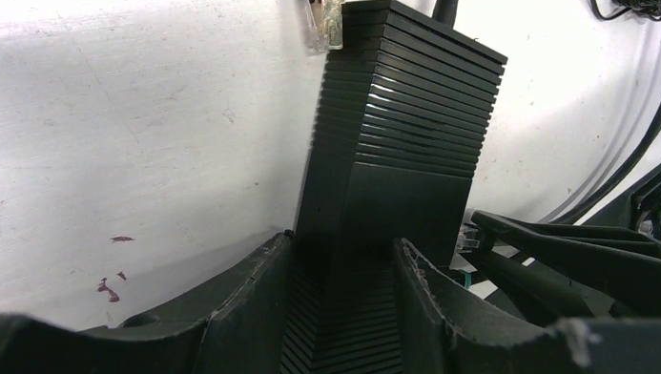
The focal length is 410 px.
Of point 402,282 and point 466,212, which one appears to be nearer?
point 402,282

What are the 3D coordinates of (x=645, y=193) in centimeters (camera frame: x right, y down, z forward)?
(28.5, 0.5, 35.3)

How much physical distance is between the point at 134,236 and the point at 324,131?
0.224 ft

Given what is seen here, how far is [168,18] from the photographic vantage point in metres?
0.115

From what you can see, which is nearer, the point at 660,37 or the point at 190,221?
the point at 190,221

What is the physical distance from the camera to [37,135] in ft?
0.347

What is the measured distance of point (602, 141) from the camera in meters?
0.288

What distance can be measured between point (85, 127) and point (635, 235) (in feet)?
0.720

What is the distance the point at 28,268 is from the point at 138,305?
1.23 inches

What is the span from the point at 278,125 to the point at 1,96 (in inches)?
2.84

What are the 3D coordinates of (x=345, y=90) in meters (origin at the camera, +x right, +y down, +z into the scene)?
(0.005, -0.032, 0.138)

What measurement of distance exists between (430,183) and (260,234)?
66 millimetres

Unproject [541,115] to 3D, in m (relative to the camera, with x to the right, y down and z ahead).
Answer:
(0.123, -0.041, 0.233)

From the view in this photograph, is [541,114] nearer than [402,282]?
No

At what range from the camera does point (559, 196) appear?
272mm

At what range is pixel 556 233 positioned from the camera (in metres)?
0.197

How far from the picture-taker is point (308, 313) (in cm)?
14.7

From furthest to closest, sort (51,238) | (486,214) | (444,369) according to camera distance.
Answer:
1. (486,214)
2. (51,238)
3. (444,369)

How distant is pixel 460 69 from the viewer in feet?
0.486

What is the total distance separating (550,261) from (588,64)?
15.4 centimetres

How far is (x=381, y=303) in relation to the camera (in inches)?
6.13

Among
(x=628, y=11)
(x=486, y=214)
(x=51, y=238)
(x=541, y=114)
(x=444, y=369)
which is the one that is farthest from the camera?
(x=628, y=11)

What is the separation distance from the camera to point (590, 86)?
25.8 cm
